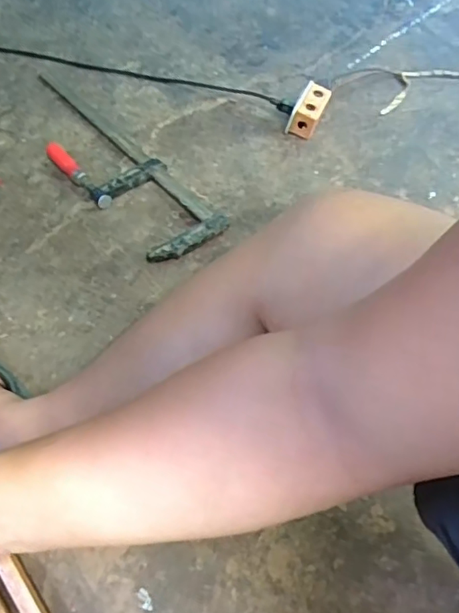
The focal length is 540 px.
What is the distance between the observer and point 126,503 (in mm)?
323

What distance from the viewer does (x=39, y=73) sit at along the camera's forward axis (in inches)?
45.29

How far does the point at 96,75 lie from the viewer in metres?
1.163

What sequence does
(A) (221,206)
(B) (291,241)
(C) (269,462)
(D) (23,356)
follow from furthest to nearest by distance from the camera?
(A) (221,206), (D) (23,356), (B) (291,241), (C) (269,462)

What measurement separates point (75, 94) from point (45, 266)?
1.477 ft

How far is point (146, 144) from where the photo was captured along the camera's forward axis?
103.9 centimetres

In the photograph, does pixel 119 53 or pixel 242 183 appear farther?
pixel 119 53

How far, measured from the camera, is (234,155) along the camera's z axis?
1032 millimetres

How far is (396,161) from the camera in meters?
1.026

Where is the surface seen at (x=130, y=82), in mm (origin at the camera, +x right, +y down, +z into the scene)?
(-212, -480, 1156)

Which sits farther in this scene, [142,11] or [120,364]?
[142,11]

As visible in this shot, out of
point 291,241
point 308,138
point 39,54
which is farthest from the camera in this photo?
point 39,54

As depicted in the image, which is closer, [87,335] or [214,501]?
[214,501]

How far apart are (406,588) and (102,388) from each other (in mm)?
424

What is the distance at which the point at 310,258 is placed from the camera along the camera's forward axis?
1.448 ft

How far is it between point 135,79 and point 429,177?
25.51 inches

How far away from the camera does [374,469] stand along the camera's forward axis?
0.296 m

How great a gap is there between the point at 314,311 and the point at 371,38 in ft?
3.572

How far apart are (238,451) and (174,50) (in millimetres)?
1136

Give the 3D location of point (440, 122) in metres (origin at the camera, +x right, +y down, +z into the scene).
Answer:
(0.430, -0.374, 1.097)

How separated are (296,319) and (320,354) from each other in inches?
6.08

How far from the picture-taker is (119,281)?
2.803ft

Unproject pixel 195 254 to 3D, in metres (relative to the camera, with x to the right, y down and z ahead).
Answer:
(-0.056, -0.087, 0.892)
